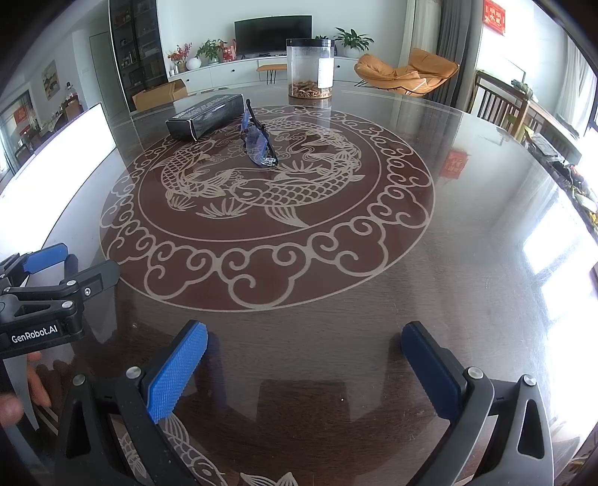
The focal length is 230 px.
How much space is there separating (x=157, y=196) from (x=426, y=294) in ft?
0.796

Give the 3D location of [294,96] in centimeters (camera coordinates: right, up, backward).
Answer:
(-1.4, 30.1, -35.5)

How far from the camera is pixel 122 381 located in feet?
0.181

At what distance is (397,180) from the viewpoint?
19.9 cm

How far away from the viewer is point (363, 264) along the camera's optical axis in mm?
145

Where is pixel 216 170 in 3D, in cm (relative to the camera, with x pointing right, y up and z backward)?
(-8.5, 8.7, -20.8)

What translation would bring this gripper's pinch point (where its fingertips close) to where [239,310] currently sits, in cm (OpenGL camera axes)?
(-3.7, 0.6, 0.2)

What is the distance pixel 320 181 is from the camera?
19.4 centimetres

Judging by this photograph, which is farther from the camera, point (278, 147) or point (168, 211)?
point (278, 147)

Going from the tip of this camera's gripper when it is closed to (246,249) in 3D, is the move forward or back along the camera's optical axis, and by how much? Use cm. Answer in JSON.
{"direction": "forward", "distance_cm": 2.2}

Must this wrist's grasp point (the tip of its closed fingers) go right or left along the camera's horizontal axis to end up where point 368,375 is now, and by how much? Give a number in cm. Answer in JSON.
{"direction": "right", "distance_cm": 3.3}

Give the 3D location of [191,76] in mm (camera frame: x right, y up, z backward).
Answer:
(-1381, 2253, -1952)

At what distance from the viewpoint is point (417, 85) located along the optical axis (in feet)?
4.042

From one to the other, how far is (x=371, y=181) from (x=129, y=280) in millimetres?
217

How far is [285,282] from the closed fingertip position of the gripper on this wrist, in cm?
2.6

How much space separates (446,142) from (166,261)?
1.262 feet

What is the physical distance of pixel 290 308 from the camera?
0.420 ft

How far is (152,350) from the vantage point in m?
0.109

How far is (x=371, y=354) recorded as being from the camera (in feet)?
0.366

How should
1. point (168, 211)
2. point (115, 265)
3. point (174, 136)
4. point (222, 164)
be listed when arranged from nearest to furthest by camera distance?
point (115, 265) → point (168, 211) → point (222, 164) → point (174, 136)

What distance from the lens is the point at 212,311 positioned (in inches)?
4.97

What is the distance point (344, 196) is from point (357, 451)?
17.7cm

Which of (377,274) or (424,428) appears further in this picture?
(377,274)

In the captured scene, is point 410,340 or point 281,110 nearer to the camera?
point 410,340

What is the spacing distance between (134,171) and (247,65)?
8.932 ft

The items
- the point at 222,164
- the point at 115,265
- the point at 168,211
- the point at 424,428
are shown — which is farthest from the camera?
the point at 222,164

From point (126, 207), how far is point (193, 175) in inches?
3.19
